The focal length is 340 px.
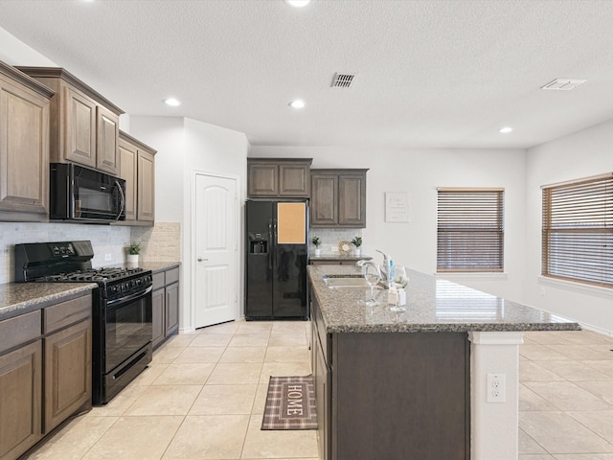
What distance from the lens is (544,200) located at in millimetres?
5301

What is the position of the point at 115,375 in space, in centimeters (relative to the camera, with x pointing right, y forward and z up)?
(-144, 259, -109)

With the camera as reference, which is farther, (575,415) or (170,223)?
(170,223)

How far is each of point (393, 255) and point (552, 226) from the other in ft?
7.79

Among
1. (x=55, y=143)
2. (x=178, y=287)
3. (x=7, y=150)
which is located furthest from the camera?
(x=178, y=287)

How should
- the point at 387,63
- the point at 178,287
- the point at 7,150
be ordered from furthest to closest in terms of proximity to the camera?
the point at 178,287
the point at 387,63
the point at 7,150

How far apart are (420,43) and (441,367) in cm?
222

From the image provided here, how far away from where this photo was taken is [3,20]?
2.31m

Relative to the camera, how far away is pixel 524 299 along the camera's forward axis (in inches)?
226

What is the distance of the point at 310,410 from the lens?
2443 mm

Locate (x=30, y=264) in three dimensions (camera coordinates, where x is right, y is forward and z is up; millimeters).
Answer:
(-2033, 2535, -257)

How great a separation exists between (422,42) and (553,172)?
383cm

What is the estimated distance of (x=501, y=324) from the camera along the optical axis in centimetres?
144

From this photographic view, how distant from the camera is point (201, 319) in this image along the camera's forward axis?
173 inches

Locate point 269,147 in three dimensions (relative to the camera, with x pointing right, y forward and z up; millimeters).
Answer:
(-601, 5613, 1350)

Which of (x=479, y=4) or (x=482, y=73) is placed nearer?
(x=479, y=4)

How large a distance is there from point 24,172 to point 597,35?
12.8 ft

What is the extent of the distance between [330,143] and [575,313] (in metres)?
4.18

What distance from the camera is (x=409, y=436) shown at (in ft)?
4.90

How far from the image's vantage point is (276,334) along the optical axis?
4168 mm

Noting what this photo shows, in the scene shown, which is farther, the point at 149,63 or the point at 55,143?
the point at 149,63

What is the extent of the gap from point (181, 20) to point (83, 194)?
4.65ft

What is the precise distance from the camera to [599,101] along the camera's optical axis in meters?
3.60
